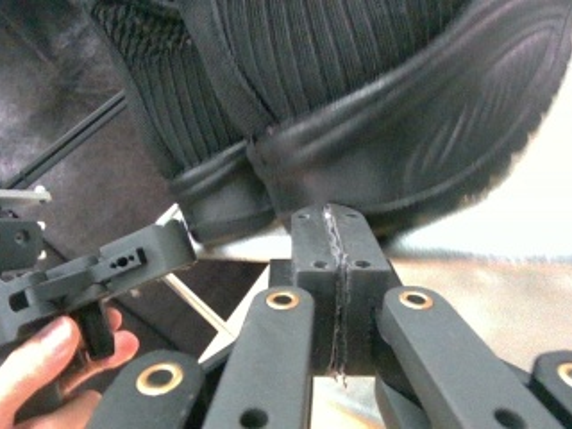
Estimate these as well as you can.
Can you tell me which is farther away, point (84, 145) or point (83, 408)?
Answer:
point (84, 145)
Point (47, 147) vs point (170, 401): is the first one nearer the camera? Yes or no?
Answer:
no
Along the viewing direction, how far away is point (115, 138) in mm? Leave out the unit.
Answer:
1190
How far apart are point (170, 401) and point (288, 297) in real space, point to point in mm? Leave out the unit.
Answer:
28
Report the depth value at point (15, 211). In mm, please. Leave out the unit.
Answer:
245
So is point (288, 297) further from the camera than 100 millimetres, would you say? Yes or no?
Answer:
no
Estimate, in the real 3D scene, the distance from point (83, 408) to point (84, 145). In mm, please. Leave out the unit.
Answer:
1089
